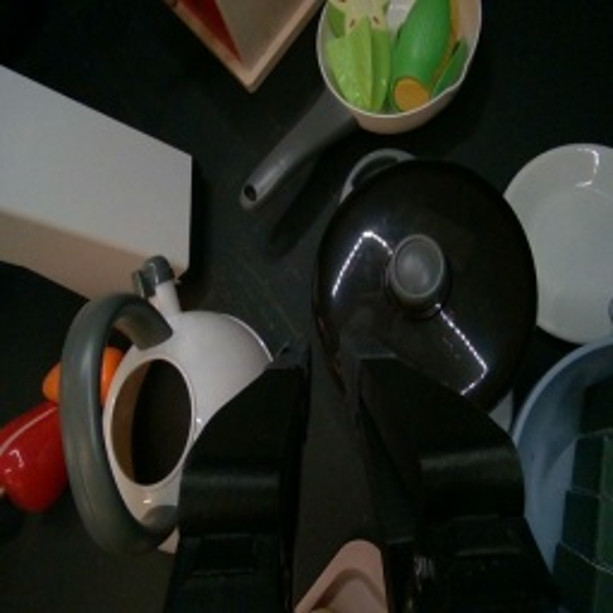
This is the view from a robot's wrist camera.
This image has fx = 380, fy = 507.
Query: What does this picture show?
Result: It shows a robot gripper above a dark surface with a toy-like kettle, a lidded pot, a small saucepan of pretend food, and other dishes and containers.
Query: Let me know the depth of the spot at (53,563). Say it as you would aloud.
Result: Forty-one centimetres.
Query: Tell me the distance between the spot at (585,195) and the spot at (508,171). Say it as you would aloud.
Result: Six centimetres.
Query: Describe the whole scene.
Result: A black gripper reaches in from the bottom over a dark surface crowded with kitchen items. A white kettle with a grey handle and no lid on its opening sits on the left, near red and orange objects and a white box-like object, while a pot with a shiny dark lid is right of center. A light saucepan holding green and yellow pretend food is at the top, and a white plate and a bluish container are on the right.
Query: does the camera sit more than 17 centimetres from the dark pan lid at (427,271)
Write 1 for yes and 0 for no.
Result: 1
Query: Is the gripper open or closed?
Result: Slightly open
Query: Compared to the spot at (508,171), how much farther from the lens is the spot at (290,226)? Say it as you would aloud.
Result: Five centimetres.
